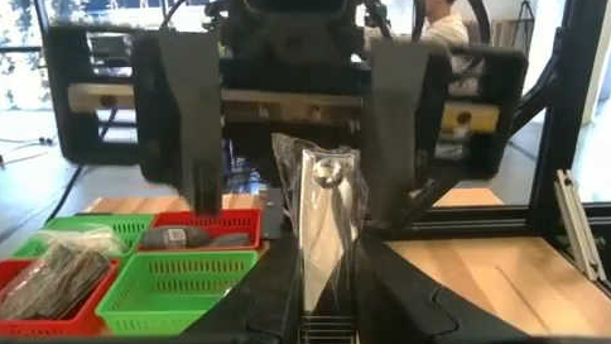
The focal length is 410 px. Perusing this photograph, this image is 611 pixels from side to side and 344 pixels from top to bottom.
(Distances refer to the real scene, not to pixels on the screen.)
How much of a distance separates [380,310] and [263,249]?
0.530m

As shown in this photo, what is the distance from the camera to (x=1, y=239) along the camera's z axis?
2.323 m

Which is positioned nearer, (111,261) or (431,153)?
(431,153)

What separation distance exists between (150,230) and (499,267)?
46.4 centimetres

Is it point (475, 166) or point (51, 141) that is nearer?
point (475, 166)

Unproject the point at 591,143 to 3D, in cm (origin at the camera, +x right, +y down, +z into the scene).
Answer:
(246.3, -24.4, 357.0)

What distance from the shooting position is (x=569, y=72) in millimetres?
550

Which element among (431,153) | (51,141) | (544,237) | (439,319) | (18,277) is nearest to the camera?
(439,319)

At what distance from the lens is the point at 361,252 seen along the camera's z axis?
92 millimetres

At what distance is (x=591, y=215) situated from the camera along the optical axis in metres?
0.629

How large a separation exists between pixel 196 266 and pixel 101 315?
0.126m

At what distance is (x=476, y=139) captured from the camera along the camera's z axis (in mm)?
175

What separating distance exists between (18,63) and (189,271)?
16.332ft

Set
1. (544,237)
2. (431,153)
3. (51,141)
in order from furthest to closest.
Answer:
(51,141) → (544,237) → (431,153)

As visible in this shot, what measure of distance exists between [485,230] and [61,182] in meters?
3.386

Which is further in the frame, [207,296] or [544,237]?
[544,237]

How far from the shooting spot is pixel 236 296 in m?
0.069

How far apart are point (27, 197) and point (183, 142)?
11.148ft

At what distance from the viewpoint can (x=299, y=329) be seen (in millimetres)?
84

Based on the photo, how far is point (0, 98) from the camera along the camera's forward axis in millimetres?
4396

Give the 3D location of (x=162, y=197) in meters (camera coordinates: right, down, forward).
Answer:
(-0.282, 0.051, 0.793)

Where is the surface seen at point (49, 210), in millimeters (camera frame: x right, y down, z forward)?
(-1739, 262, 2704)

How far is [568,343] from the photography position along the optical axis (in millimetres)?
36
